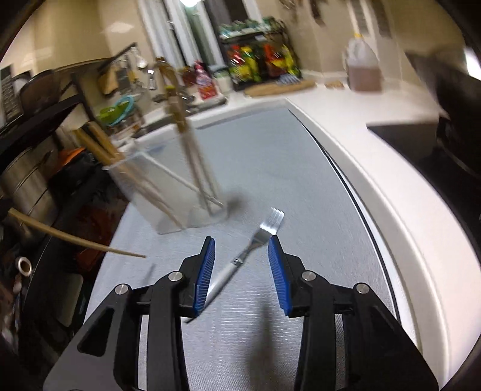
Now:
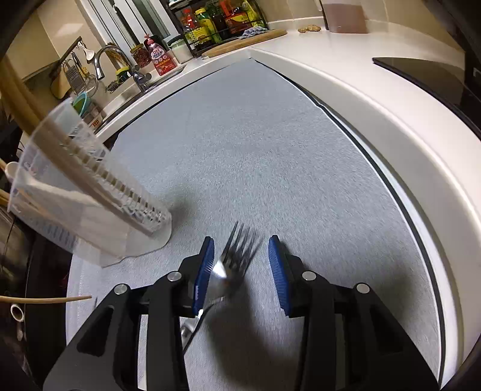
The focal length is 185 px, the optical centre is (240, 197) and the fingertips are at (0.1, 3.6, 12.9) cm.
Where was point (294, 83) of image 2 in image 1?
[313, 137]
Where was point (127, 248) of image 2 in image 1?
[192, 221]
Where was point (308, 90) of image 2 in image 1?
[322, 145]
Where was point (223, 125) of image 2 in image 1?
[261, 158]
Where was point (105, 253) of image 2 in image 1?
[169, 218]
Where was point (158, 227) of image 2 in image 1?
[220, 209]
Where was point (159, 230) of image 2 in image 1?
[218, 212]
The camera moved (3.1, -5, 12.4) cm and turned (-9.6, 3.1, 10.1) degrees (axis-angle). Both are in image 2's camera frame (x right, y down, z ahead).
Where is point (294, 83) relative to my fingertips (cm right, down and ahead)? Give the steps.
Same point in image 1: (313, 137)
Lens distortion: too large to triangulate
Depth ≈ 25.0 cm
Right of the camera ≈ 8.7 cm
Down from the camera ≈ -18.4 cm
Offset = (right, down, depth) − fingertips = (8.7, -18.4, 25.0) − (0.1, 3.6, 12.9) = (8.6, -22.0, 12.1) cm
Between the fingers? no
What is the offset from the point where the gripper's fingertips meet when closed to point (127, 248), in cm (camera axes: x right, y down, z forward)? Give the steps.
Same point in image 1: (192, 221)
Lens distortion: too large to triangulate
Depth ≈ 16.5 cm
Right of the camera ≈ -12.0 cm
Down from the camera ≈ 5.5 cm
Offset = (right, down, depth) − fingertips = (-12.0, 5.5, 16.5) − (0.1, 3.6, 12.9) = (-12.1, 1.9, 3.6) cm
Between the fingers? no
